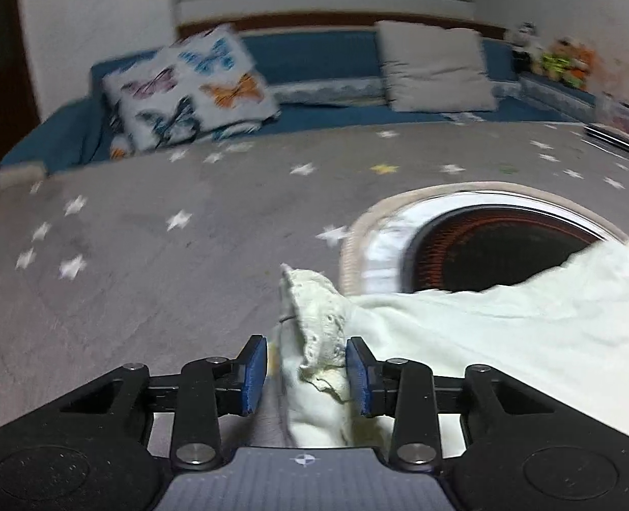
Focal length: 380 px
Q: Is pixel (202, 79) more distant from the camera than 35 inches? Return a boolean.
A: True
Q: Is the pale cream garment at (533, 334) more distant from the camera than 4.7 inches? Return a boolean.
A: True
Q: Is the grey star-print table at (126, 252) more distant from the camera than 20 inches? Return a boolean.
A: False
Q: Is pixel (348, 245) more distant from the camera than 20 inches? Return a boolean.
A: False
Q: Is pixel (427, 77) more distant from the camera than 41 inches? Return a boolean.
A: True
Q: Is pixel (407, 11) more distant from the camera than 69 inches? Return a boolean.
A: True
